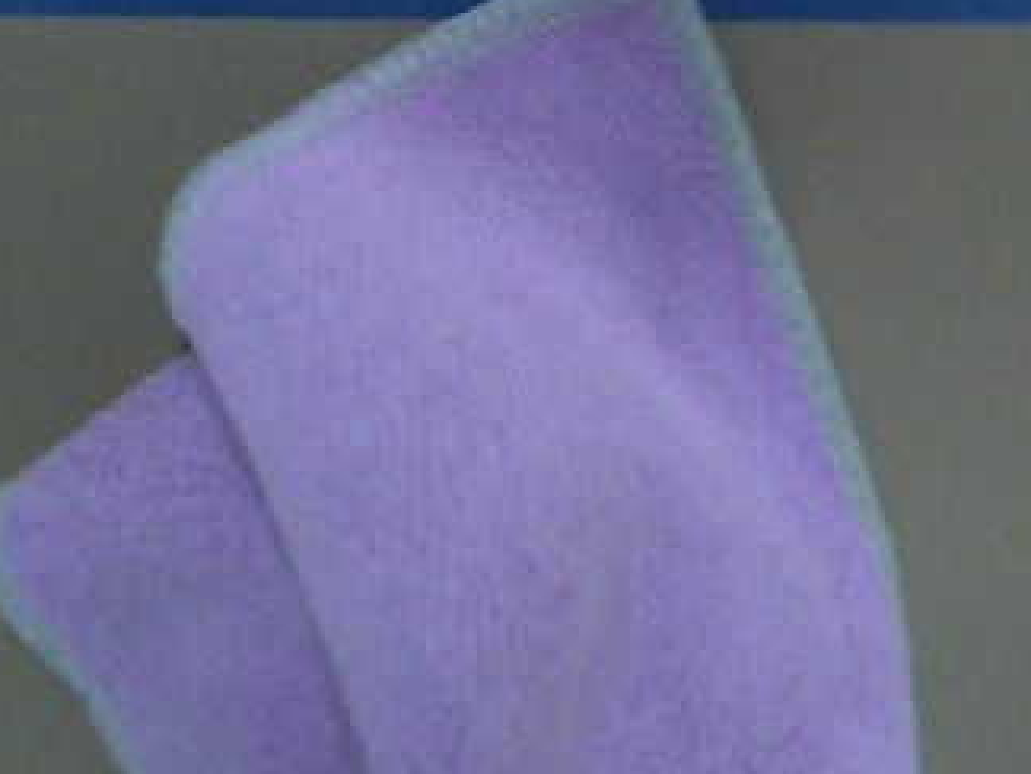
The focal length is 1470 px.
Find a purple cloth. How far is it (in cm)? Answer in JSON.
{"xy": [466, 590], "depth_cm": 17.9}
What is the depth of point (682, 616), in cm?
18.3
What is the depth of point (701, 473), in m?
0.188
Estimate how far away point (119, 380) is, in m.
0.208
